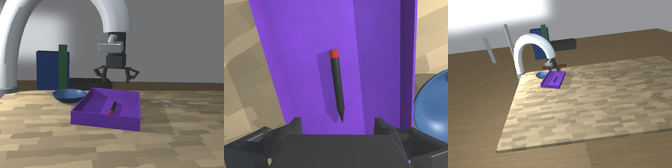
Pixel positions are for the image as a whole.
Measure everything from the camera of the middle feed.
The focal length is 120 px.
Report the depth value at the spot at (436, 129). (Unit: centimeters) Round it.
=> Around 19cm.
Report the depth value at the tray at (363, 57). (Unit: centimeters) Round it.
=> Around 17cm.
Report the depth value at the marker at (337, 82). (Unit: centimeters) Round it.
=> Around 17cm.
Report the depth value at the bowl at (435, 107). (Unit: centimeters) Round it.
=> Around 19cm.
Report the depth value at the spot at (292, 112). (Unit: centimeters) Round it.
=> Around 19cm.
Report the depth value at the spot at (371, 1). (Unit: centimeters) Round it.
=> Around 15cm.
